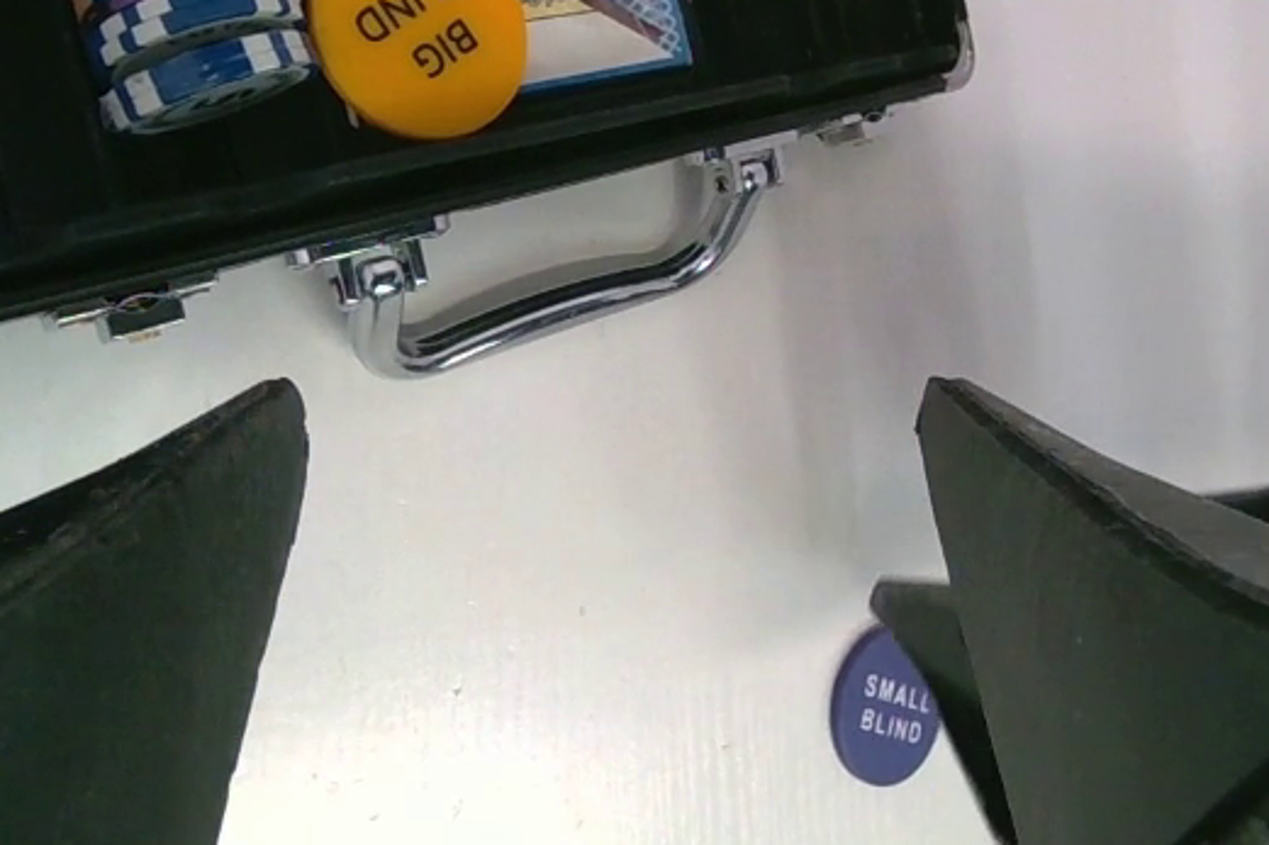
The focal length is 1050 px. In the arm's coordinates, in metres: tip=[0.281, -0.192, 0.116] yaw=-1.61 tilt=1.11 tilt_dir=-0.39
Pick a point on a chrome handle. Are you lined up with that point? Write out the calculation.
Chrome handle: pixel (378, 269)
Going straight down, the gripper lands at: (343, 404)
Error right in the image ≈ -0.003 m
Error up in the image ≈ 0.028 m
Image right, in the arm's axes = (cos(yaw), sin(yaw)) = (cos(-1.61), sin(-1.61)) = (-0.039, -0.999)
Image up, in the arm's axes = (-sin(yaw), cos(yaw)) = (0.999, -0.039)
Move = error right × image right + error up × image up = -0.003 × (-0.039, -0.999) + 0.028 × (0.999, -0.039) = (0.028, 0.002) m
New position = tip + move = (0.281, -0.192) + (0.028, 0.002) = (0.309, -0.190) m
Length of the move = √(0.028² + 0.002²) = 0.028 m
Lined up (within 0.02 m)? 0.028 ≥ 0.02, so no
